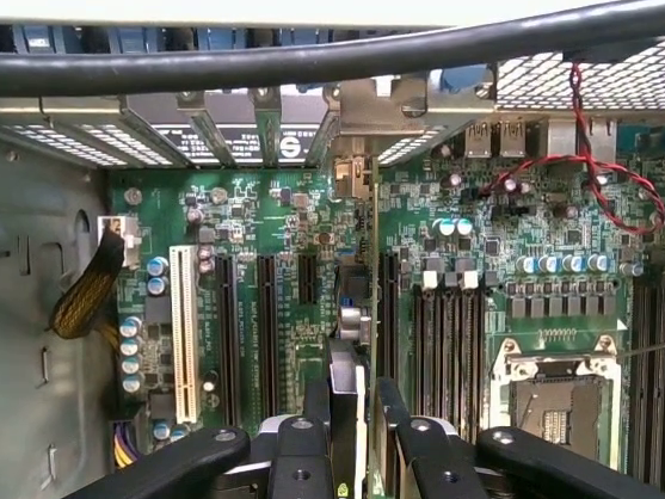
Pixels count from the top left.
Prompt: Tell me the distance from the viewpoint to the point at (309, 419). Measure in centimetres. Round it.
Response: approximately 12 cm

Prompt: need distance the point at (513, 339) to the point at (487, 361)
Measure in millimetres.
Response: approximately 18 mm

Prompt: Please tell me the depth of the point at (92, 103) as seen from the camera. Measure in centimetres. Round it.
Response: approximately 12 cm

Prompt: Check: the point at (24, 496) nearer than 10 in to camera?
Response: yes

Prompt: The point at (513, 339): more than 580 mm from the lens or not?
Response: no

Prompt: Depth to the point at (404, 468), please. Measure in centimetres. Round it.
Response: approximately 10 cm

